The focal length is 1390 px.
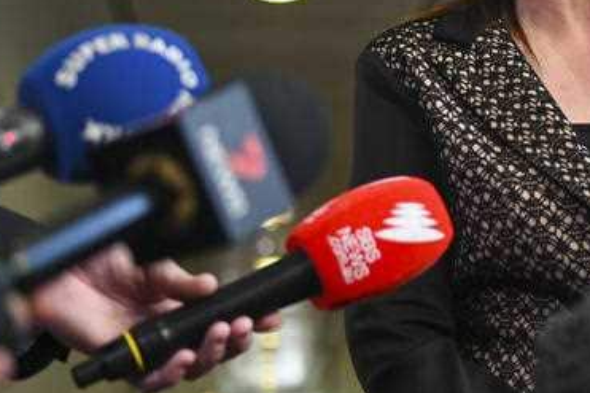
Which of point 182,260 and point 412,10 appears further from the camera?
point 412,10

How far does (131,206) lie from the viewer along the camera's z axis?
2.18 ft

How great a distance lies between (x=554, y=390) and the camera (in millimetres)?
700

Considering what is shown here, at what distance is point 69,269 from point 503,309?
847mm

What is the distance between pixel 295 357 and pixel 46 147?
19.5 m

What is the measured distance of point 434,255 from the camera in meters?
0.93

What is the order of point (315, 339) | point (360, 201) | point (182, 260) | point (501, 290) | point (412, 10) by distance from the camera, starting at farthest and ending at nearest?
1. point (315, 339)
2. point (412, 10)
3. point (501, 290)
4. point (360, 201)
5. point (182, 260)

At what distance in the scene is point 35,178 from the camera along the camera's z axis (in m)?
5.24

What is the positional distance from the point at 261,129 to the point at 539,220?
2.34 ft

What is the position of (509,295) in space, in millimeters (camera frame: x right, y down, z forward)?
(220, 101, 1421)

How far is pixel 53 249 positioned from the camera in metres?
0.62

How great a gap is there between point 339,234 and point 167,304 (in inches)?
8.5

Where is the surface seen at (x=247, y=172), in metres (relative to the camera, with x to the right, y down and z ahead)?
(-0.02, -0.01, 0.72)

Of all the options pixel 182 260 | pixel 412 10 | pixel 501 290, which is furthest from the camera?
pixel 412 10

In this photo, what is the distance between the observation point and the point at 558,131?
4.77 ft

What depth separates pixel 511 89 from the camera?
151cm

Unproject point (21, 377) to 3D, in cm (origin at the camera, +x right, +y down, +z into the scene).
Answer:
(-19, 13, 99)

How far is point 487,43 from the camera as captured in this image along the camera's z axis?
1572 millimetres

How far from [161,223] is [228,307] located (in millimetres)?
146

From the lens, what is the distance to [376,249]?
90 centimetres

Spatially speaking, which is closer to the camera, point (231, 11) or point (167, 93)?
point (167, 93)

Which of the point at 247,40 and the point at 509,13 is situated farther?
the point at 247,40

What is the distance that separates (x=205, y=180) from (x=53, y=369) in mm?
5039
